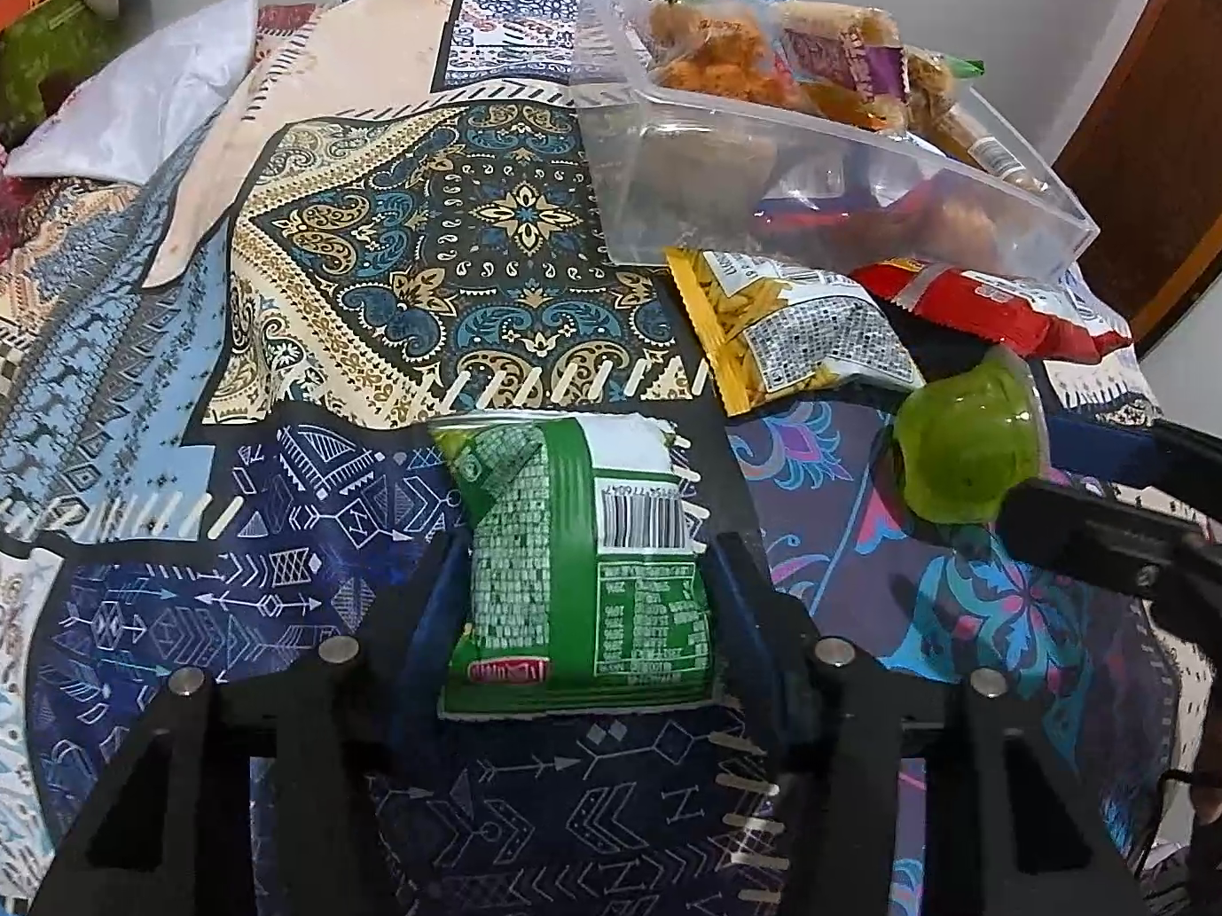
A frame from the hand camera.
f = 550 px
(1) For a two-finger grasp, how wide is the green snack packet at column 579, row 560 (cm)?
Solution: It's about 4.6 cm across.
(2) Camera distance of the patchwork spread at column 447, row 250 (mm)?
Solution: The depth is 177 mm.
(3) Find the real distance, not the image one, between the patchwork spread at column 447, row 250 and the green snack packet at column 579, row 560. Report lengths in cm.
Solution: That's roughly 12.3 cm.
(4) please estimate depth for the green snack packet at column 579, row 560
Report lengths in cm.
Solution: Depth: 9.9 cm.
